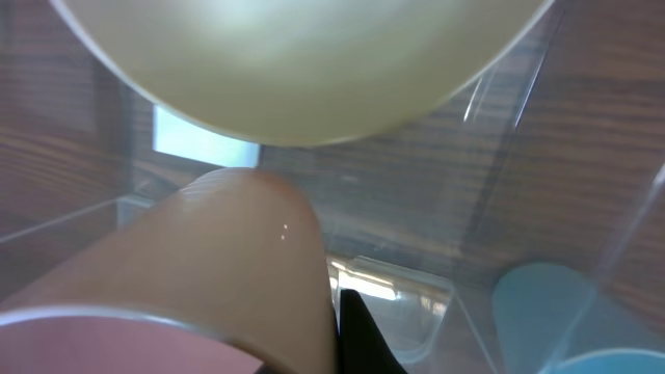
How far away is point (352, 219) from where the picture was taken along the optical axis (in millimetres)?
223

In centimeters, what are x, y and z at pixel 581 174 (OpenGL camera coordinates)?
(14.5, 0.7, -19.3)

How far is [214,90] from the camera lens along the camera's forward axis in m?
0.125

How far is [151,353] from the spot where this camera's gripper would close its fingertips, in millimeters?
54

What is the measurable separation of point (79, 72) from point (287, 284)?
0.235 m

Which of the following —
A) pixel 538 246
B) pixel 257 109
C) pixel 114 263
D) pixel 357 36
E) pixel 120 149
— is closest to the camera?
pixel 114 263

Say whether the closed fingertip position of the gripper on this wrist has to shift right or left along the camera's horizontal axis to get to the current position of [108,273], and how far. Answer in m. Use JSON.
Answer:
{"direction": "left", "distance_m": 0.038}

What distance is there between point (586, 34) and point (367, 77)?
124mm

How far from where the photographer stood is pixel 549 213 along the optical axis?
7.99 inches

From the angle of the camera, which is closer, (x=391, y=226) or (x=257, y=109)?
(x=257, y=109)

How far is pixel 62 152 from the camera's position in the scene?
0.243 m

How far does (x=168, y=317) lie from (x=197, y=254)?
0.017 metres

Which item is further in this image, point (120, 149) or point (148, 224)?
point (120, 149)

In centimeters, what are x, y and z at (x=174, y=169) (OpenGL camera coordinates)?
(-10.7, 1.1, -23.2)

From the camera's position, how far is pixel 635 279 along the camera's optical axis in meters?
0.208

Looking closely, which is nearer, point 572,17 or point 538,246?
point 572,17

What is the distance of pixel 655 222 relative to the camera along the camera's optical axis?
19.5 centimetres

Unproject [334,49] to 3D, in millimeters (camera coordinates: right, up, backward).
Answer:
(2, 63, -155)

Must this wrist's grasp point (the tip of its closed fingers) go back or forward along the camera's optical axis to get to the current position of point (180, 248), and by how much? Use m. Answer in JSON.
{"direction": "back", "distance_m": 0.030}

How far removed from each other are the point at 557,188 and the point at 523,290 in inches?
2.56

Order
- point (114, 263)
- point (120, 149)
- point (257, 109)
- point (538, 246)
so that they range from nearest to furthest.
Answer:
point (114, 263)
point (257, 109)
point (538, 246)
point (120, 149)

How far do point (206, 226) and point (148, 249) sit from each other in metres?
0.014

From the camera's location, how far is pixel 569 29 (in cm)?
17.0

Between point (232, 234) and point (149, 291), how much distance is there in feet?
0.080

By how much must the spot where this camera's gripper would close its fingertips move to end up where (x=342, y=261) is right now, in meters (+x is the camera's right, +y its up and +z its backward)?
(0.009, -0.018, -0.140)

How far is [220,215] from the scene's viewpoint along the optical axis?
0.083 metres

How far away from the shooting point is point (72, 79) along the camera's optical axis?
0.730ft
